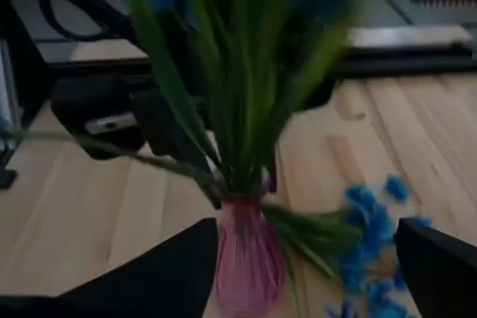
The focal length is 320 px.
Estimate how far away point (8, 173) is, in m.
0.356
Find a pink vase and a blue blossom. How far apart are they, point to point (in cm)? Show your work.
Pink vase: pixel (256, 293), depth ≈ 25.6 cm
Blue blossom: pixel (397, 188), depth ≈ 35.1 cm
Offset across the image ≈ 17.1 cm
Depth offset = 35.1 − 25.6 = 9.5 cm
Total distance = √(offset across the image² + depth offset²) = √(17.1² + 9.5²) = 19.6 cm
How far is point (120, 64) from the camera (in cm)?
49.4
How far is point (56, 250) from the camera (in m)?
0.302
